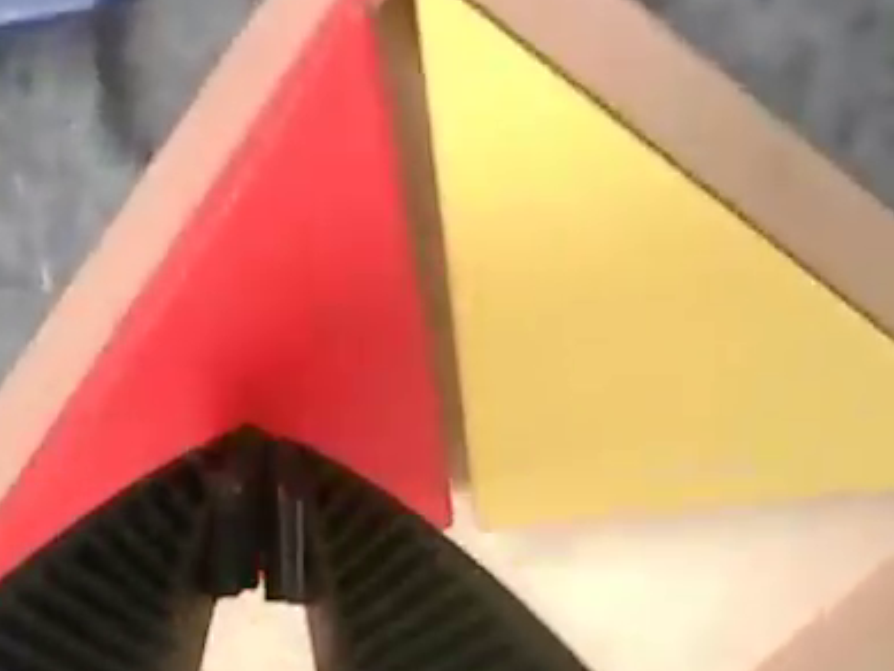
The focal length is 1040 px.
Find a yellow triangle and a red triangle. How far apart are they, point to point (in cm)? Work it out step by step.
Yellow triangle: at (653, 361), depth ≈ 12.3 cm
Red triangle: at (281, 322), depth ≈ 11.5 cm
Gap across the image ≈ 4.4 cm
Depth gap = 12.3 - 11.5 = 0.8 cm
Total distance = √(gap across the image² + depth gap²) = √(4.4² + 0.8²) = 4.5 cm
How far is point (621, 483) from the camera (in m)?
0.129
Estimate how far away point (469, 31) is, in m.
0.107
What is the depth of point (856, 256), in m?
0.116
